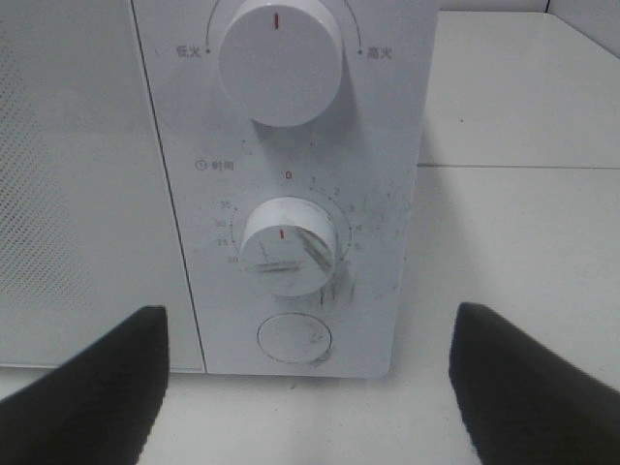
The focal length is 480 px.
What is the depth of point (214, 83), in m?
0.162
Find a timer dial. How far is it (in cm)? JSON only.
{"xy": [288, 247], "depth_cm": 17.8}
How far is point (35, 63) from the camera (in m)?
0.162
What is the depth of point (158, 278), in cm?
21.5
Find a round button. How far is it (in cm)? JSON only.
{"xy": [293, 339], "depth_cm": 23.2}
